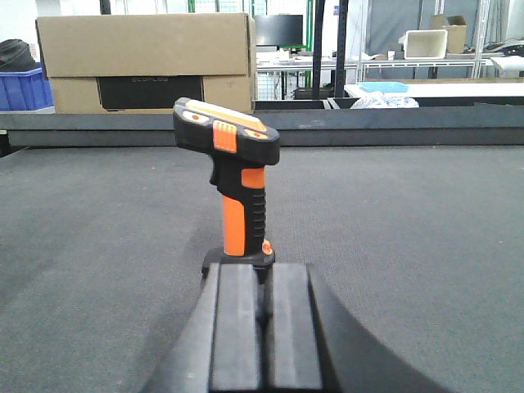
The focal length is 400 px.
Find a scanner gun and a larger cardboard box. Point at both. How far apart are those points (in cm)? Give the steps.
Scanner gun: pixel (233, 184), depth ≈ 39.3 cm
Larger cardboard box: pixel (148, 61), depth ≈ 94.8 cm
Difference in the image plane ≈ 37.3 cm
Depth difference = 94.8 - 39.3 = 55.5 cm
Straight-line distance = √(difference in the image plane² + depth difference²) = √(37.3² + 55.5²) = 66.9 cm
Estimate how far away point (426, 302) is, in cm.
38.7
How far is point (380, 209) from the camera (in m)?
0.598
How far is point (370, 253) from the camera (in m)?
0.475
